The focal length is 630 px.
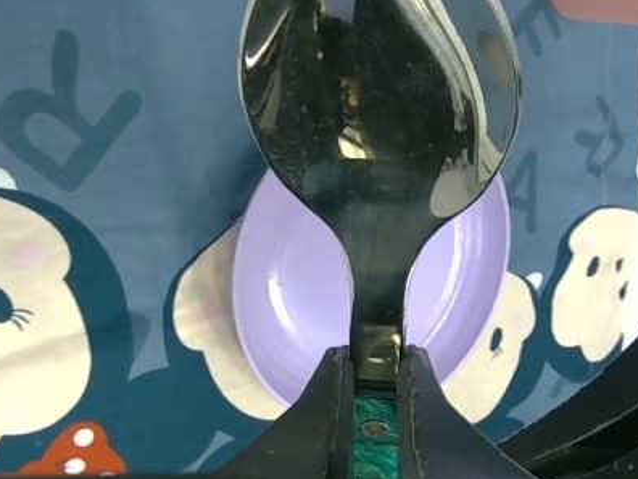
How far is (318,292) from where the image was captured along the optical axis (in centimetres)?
37.6

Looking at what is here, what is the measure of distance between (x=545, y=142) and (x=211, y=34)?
0.255 m

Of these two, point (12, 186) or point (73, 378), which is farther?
point (73, 378)

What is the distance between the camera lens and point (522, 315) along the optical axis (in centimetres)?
48.0

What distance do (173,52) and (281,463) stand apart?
268 millimetres

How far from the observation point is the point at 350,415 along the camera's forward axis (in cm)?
10.2

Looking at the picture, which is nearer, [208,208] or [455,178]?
[455,178]

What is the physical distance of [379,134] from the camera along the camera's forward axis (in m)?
0.116

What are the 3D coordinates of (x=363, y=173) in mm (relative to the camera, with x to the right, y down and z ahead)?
(9, -12, 120)

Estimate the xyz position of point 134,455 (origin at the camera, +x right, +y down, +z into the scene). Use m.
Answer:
(-0.100, 0.117, 0.343)

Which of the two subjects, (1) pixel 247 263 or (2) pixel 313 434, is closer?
(2) pixel 313 434

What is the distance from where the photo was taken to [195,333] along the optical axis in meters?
0.343

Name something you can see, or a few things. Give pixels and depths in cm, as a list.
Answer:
- spoon (381, 71): 11.2 cm

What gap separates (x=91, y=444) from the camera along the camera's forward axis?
1.081 ft

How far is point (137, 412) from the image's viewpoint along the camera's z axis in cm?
33.8

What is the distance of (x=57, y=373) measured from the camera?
313 millimetres

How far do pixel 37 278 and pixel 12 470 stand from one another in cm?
9.8

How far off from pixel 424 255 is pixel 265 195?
0.134 meters
